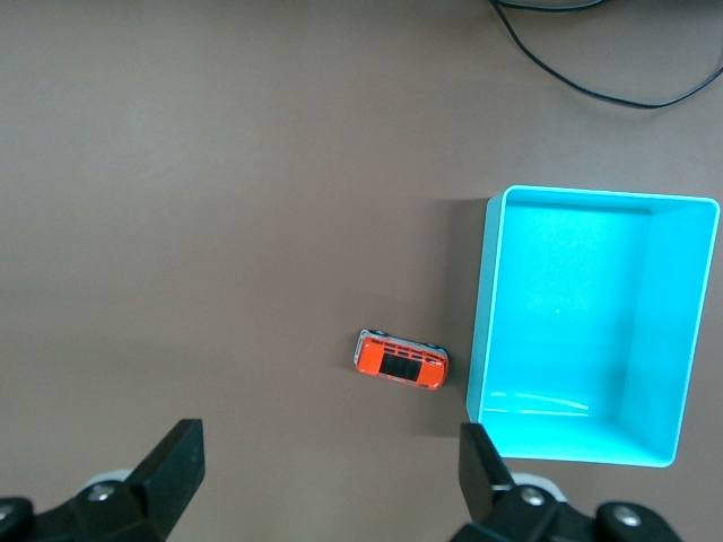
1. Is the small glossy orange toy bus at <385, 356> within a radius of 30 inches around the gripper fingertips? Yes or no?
yes
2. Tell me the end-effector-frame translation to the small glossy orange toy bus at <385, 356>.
right by 1.6 inches; down by 3.6 inches; forward by 15.1 inches
